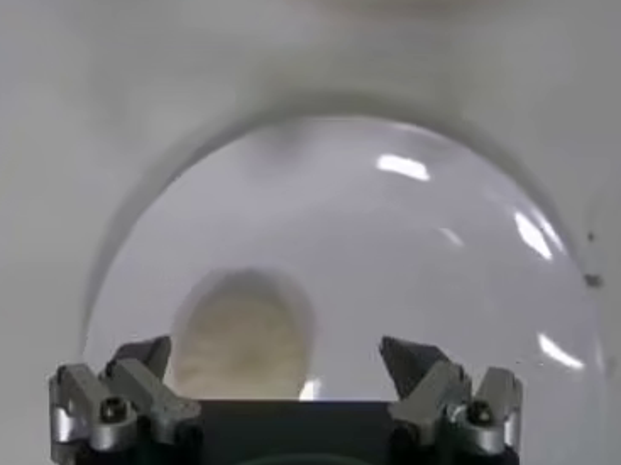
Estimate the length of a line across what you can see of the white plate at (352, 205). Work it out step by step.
True span ≈ 28.3 cm
Edge pixels: (149, 207), (604, 373)
Apparent span = √((604 - 149)² + (373 - 207)²) = 484 px
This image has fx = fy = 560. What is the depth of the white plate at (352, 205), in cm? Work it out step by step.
Depth = focal length · true span / apparent span = 560 · 28.3 / 484 = 32.7 cm
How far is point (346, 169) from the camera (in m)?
0.332
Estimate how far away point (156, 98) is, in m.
0.346
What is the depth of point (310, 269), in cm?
33.7
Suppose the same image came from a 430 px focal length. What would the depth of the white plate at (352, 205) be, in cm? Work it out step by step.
Depth = focal length · true span / apparent span = 430 · 28.3 / 484 = 25.1 cm
